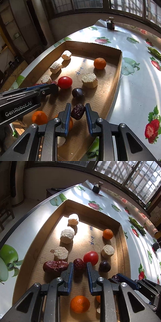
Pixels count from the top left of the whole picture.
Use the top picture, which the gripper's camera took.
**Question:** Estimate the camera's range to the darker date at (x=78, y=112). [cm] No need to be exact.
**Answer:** Roughly 11 cm from the viewpoint.

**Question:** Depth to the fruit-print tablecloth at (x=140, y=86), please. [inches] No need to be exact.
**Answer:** Around 6 in.

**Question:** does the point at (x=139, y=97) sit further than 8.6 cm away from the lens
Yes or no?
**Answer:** Yes.

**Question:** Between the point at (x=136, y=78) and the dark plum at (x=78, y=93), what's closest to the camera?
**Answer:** The dark plum at (x=78, y=93) is the nearer one.

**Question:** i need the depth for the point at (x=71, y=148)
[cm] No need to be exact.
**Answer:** 9 cm from the camera.

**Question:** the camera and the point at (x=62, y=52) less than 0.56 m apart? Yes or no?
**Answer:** Yes.

